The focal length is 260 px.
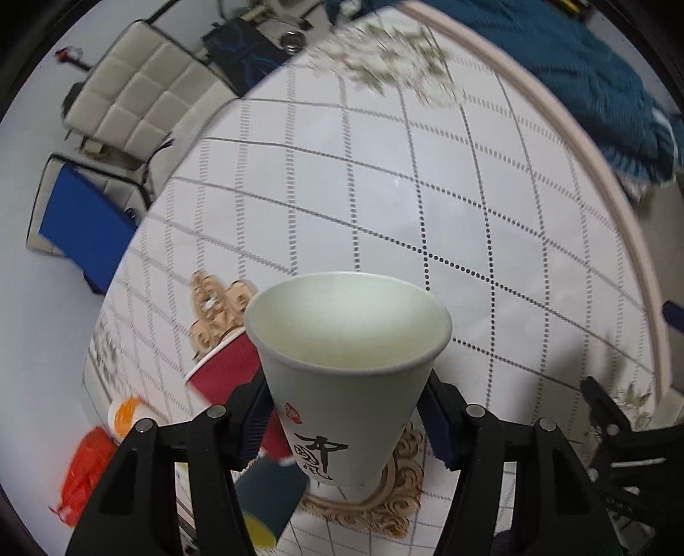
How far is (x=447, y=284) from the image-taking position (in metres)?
0.202

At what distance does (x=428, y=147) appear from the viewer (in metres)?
0.197

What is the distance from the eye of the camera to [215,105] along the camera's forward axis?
58.8 centimetres

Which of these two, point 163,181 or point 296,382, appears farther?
point 163,181

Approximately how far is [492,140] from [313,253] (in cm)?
19.8

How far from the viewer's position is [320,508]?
242 millimetres

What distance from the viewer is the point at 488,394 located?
19.7 centimetres

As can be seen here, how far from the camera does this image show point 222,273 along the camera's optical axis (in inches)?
9.78

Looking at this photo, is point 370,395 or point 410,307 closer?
point 370,395

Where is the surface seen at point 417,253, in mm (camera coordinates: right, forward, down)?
(60, 206, -30)

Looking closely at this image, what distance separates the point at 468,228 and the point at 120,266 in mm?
461

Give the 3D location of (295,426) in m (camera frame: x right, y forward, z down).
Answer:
(-0.017, 0.082, 0.047)

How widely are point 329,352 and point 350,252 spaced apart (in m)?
0.118

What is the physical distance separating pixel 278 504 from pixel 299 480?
51 mm

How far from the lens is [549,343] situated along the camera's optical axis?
181mm

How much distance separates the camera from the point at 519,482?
53 mm

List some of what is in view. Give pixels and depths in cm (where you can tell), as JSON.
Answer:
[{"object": "dark teal cup", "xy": [269, 501], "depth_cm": 17.0}, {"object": "ornate gold-patterned mat", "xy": [385, 505], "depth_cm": 22.4}, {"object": "red cup", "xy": [222, 377], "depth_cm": 16.9}, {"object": "orange lid", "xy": [126, 415]}, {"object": "table", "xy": [385, 193], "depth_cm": 20.9}, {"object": "orange bag", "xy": [86, 475]}]

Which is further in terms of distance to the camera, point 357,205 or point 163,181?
point 163,181
